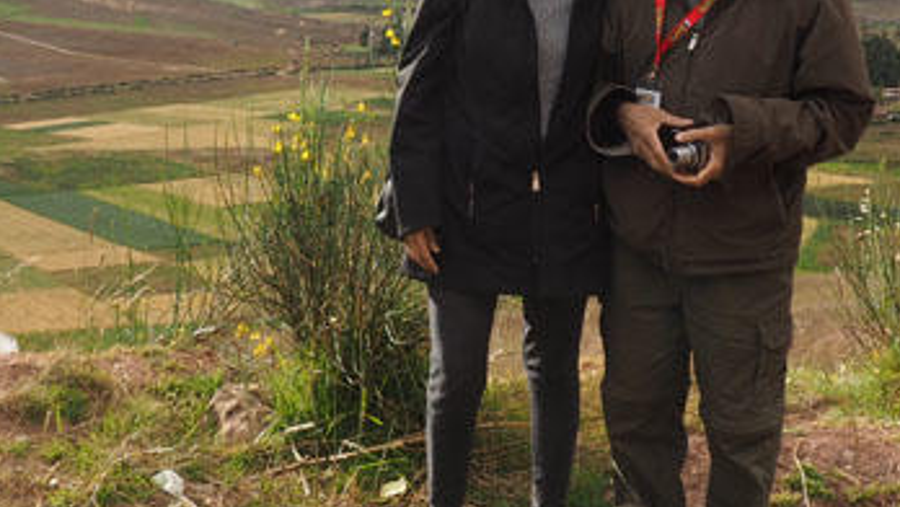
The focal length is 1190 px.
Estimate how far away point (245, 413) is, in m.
4.844
